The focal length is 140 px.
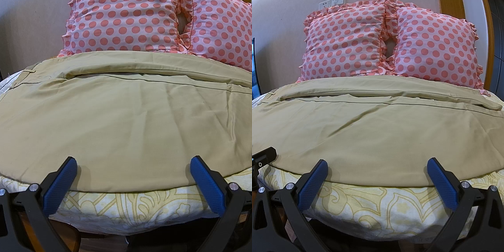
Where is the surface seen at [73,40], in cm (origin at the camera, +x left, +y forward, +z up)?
(21.6, 44.0, 33.9)

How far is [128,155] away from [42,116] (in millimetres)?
146

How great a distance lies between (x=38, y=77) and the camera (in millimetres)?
306

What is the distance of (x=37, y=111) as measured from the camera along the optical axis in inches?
7.51

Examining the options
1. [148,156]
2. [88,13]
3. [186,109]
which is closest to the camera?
[148,156]

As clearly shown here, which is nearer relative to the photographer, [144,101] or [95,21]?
[144,101]

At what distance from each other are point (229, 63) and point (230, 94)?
0.973 feet

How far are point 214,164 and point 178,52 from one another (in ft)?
1.414

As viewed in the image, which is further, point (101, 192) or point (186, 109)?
point (186, 109)

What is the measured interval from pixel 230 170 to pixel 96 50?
52.8cm

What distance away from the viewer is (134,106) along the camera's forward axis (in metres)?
0.192

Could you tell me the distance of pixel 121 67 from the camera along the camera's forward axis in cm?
26.8

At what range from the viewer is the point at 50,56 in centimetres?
59.8

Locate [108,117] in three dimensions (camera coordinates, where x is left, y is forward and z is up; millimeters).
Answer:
(23, 176, 11)

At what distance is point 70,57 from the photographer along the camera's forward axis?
1.394 feet

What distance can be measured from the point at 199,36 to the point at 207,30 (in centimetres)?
4.2

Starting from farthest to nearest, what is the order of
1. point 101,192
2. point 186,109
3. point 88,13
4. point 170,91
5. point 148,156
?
1. point 88,13
2. point 170,91
3. point 186,109
4. point 148,156
5. point 101,192

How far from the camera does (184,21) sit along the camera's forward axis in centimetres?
44.1

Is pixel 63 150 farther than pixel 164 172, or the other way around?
pixel 63 150

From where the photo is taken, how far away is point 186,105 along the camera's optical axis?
19.1 cm

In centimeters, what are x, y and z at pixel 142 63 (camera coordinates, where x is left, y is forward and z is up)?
(-3.3, 26.8, 13.2)

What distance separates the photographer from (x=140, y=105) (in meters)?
0.192

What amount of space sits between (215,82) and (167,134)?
233 millimetres
